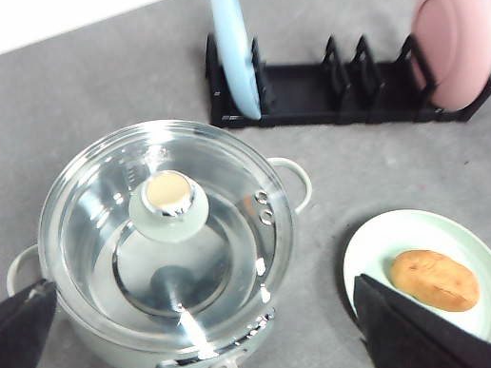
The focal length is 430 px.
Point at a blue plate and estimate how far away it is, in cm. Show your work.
Pixel: (234, 55)
Endpoints: (218, 50), (248, 43)
Span in the image = √((248 − 218)² + (50 − 43)²) = 31 px
Real span ≈ 3.9 cm
Depth = focal length × real span / span in the image = 430 × 3.9 / 31 = 54.1 cm
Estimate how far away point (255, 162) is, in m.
0.460
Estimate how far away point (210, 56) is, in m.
0.642
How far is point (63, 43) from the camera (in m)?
0.733
